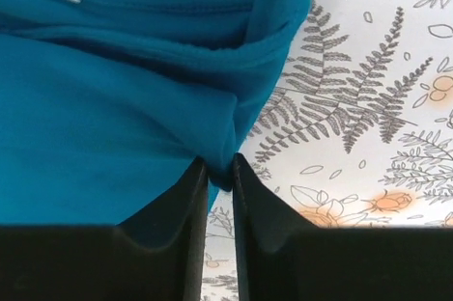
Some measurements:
Operator: Someone sharing the camera's viewpoint is told to glance toward the teal-blue t-shirt seen at x=63, y=112. With 12 o'clock straight ahead, should they glance nearer 3 o'clock or 9 o'clock?
Robot: 9 o'clock
Operator: If the image were cropped to keep only x < width / 2, would the part of the teal-blue t-shirt seen at x=63, y=112 be cut out?
Robot: No
